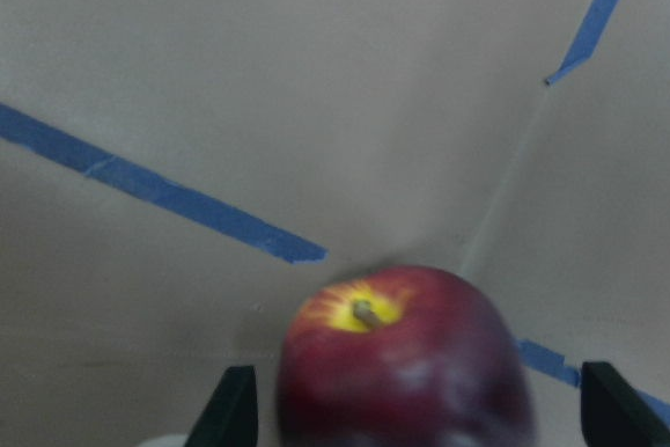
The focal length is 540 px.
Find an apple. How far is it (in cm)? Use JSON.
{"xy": [405, 378], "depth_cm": 16.6}
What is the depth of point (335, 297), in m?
0.190
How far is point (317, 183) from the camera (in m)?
0.193
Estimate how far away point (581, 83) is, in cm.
21.4
